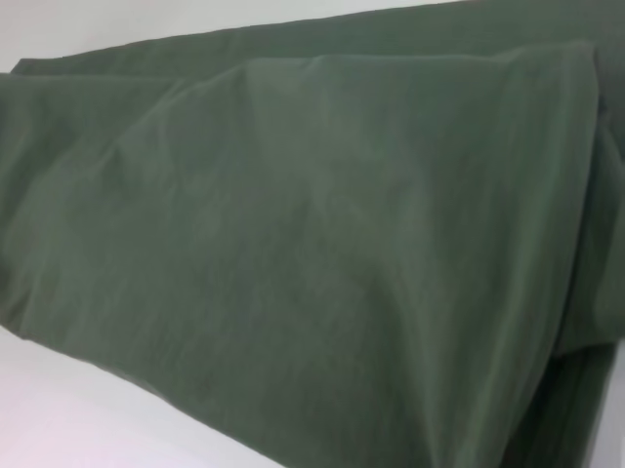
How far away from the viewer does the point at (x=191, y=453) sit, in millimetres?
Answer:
251 millimetres
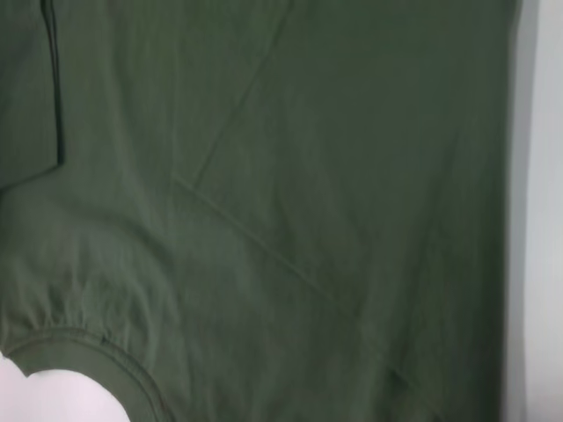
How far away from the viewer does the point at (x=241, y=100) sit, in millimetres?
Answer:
287 millimetres
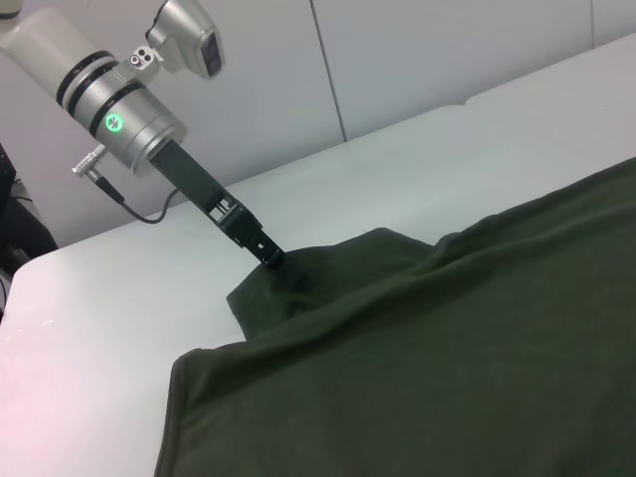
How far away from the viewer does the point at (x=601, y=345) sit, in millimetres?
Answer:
371 millimetres
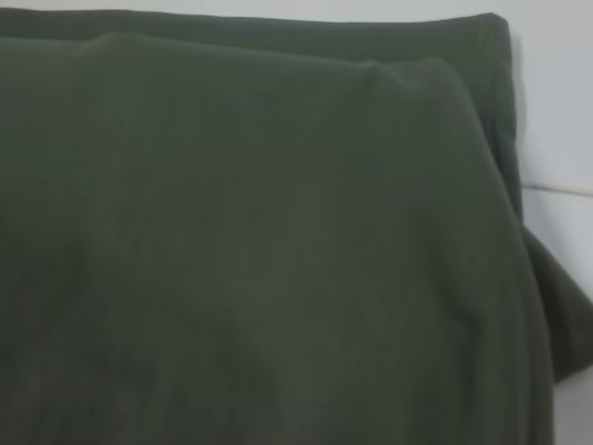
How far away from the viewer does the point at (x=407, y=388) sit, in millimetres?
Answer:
220 millimetres
